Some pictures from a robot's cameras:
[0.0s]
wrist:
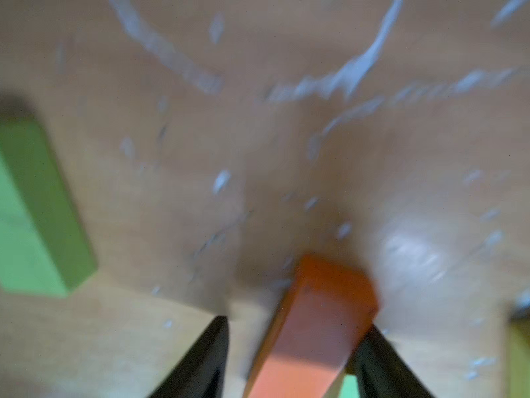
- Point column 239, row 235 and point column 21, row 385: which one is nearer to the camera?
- point column 239, row 235
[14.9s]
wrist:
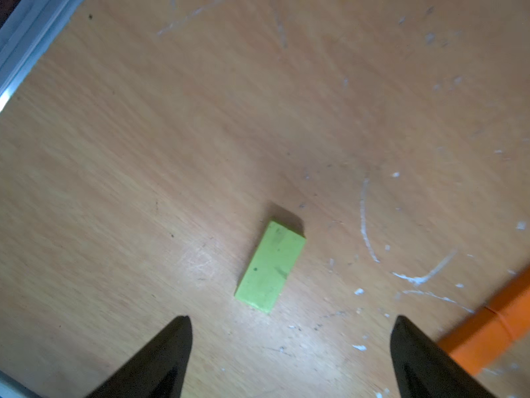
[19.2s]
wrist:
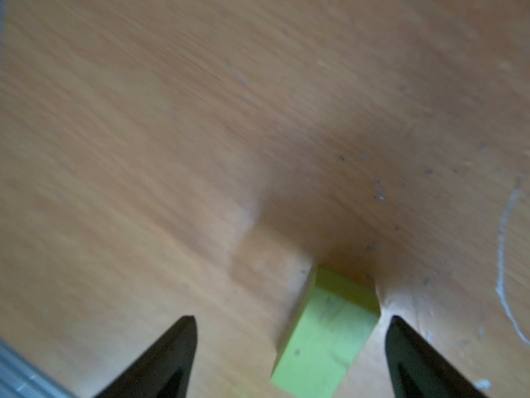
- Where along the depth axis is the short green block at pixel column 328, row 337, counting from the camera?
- 95mm
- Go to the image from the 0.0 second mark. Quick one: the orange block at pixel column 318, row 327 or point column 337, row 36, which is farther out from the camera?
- the orange block at pixel column 318, row 327
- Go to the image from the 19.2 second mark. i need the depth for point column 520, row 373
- 88mm
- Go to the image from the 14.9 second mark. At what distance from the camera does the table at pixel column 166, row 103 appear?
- 171mm
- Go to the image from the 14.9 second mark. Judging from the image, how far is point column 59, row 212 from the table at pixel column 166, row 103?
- 109mm
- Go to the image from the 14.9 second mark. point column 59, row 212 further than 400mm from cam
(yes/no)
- no
